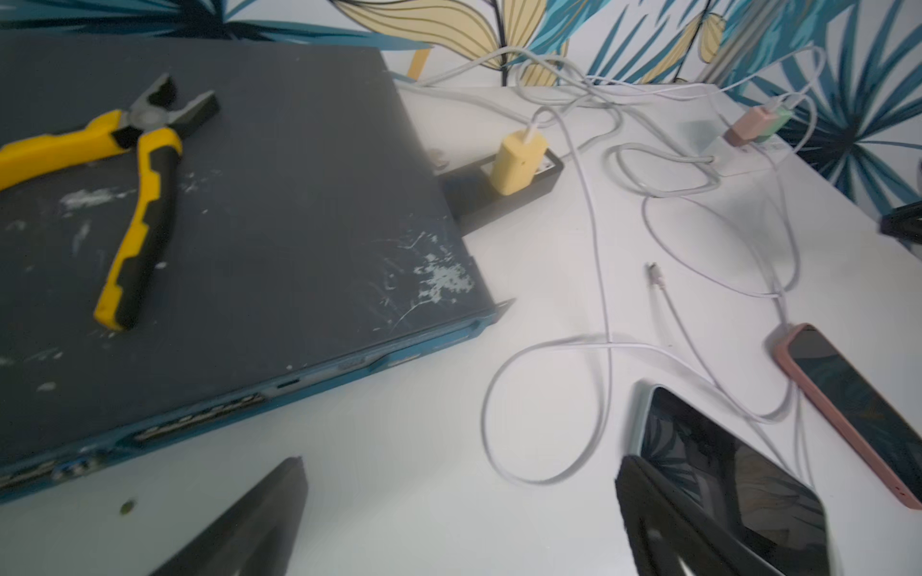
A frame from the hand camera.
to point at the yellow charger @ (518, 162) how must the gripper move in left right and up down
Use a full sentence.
The end effector points straight at the yellow charger @ (518, 162) after shifting 0.051 metres to the right and 0.052 metres up.

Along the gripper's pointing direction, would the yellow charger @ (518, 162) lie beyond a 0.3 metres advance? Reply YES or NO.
NO.

